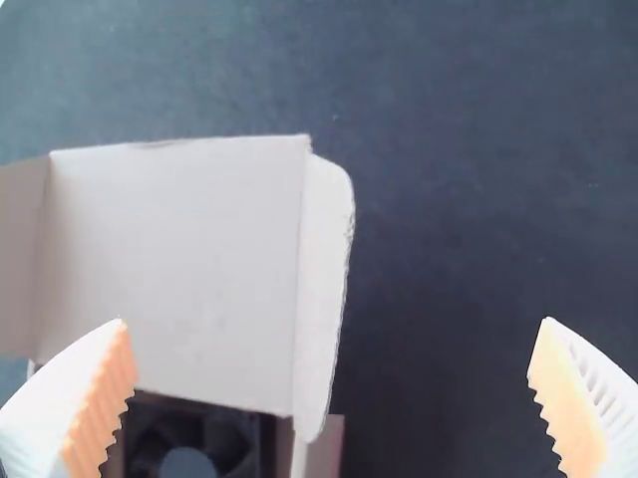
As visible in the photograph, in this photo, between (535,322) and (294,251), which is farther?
(535,322)

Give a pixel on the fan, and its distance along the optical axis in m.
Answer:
[194, 448], 0.307 m

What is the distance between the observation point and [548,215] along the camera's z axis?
0.33 meters

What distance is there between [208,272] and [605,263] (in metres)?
0.24

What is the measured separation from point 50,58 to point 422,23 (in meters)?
0.40

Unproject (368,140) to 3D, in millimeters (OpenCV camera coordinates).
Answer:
(29, -77, 379)

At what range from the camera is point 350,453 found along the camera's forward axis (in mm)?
312

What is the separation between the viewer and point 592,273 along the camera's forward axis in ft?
1.03

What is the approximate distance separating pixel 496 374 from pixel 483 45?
0.819 feet

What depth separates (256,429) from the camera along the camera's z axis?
30.4 cm

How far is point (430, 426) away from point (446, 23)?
0.31 m

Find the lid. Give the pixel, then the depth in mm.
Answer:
(190, 269), 258 mm

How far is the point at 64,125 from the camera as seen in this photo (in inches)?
18.02

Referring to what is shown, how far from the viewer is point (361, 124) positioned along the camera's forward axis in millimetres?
385

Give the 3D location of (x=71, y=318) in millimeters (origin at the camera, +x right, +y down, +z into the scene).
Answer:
(-141, 37, 271)

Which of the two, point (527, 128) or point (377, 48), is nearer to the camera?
point (527, 128)

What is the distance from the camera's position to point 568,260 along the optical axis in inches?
12.61

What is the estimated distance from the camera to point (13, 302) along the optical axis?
263mm

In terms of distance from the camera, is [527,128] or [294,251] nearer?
[294,251]
